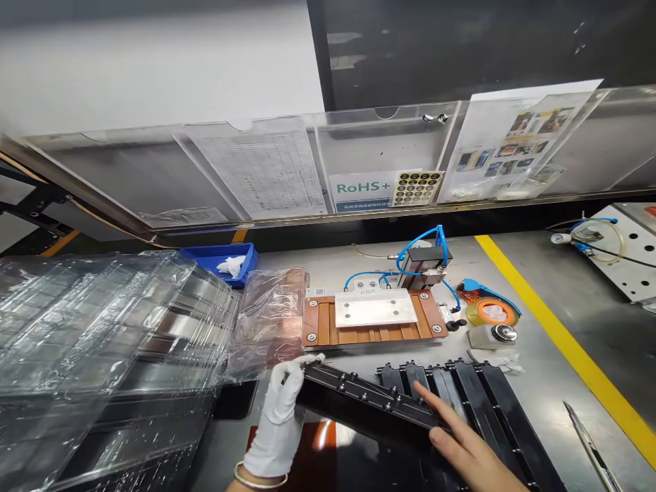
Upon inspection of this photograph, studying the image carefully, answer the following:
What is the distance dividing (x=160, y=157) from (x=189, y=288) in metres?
0.348

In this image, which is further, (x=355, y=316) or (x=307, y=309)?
(x=307, y=309)

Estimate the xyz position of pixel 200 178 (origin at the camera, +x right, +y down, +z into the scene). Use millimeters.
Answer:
(-275, -197, 506)

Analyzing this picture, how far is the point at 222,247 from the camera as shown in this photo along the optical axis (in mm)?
735

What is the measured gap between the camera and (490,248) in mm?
664

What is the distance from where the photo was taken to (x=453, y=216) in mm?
1814

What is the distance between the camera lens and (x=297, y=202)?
571 millimetres

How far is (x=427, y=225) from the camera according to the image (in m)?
2.008

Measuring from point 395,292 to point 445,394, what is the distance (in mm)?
249

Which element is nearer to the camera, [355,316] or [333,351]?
[355,316]

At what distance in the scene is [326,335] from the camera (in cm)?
46.2

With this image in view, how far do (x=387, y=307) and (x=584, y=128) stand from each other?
0.908m

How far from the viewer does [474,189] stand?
1.671ft

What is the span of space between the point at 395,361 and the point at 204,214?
680 millimetres

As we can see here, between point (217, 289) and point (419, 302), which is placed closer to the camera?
point (419, 302)

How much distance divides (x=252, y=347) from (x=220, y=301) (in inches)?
6.10

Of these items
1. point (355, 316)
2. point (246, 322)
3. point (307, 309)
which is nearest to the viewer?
point (355, 316)

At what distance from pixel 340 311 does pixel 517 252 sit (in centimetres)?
63.8

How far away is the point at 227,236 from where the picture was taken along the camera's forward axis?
2118mm

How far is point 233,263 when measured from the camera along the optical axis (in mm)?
667

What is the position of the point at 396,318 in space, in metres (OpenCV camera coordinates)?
(0.143, 0.201, 0.434)

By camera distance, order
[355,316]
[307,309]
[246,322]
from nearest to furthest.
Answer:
[355,316] → [307,309] → [246,322]

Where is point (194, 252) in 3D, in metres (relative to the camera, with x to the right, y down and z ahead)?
(-0.433, 0.027, 0.763)
